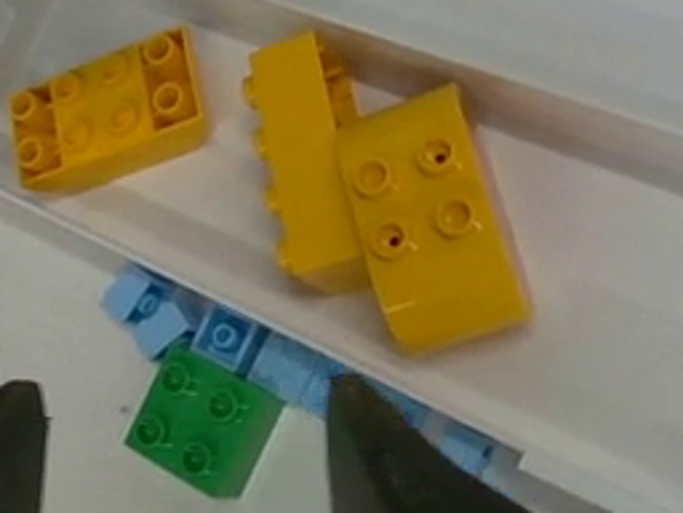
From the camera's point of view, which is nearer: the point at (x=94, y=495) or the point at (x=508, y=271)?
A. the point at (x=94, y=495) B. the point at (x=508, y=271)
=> B
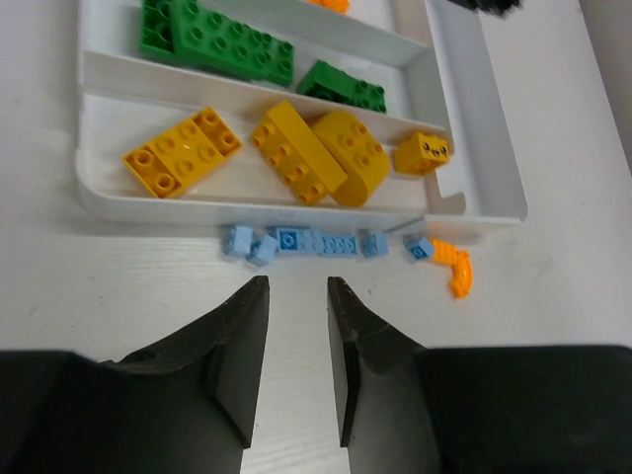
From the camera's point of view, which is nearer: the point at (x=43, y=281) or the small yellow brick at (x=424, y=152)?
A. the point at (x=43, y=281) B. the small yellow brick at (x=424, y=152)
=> A
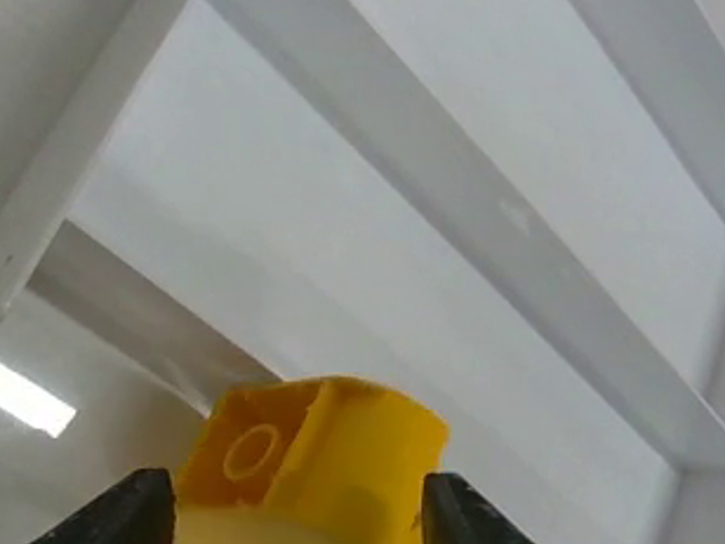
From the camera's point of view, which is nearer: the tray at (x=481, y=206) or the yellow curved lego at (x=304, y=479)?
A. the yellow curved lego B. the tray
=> A
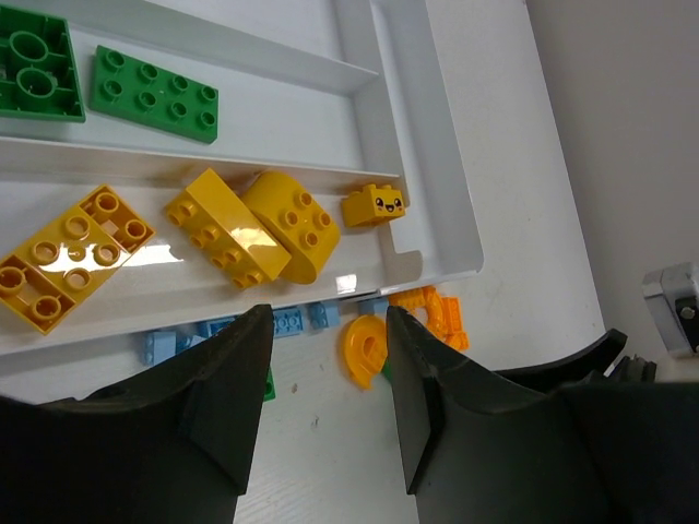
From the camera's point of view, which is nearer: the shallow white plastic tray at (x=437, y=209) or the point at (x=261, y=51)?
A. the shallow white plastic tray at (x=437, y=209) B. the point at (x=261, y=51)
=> B
